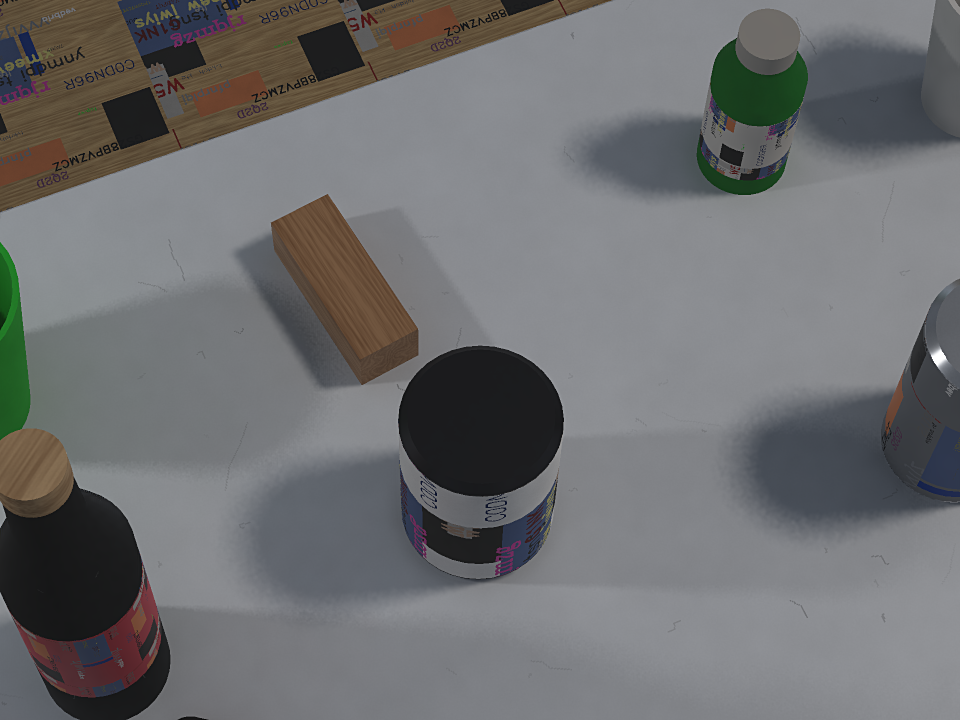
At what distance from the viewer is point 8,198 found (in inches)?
86.68

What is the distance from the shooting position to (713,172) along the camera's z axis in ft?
3.87

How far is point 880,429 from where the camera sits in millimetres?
1128

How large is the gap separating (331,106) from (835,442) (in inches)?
12.67

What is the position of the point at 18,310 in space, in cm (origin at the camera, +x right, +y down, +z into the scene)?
(-21.0, -2.3, 103.0)

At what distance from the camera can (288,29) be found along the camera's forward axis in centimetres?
229.6

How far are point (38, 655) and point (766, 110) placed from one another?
1.438 ft

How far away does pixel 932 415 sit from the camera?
3.421 ft

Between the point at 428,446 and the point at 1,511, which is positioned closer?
the point at 428,446

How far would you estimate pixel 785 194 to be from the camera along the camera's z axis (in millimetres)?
1188

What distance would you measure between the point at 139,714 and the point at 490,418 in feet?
0.72

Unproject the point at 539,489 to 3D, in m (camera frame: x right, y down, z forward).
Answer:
(0.027, 0.058, 1.015)

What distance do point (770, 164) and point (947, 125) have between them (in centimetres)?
10.7

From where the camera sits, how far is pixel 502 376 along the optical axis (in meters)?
1.01

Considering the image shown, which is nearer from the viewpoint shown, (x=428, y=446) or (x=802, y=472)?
(x=428, y=446)

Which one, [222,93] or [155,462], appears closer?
[155,462]

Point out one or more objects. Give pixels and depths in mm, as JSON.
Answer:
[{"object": "bottle", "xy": [753, 105], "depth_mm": 1115}]

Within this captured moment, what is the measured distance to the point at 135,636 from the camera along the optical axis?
984 millimetres
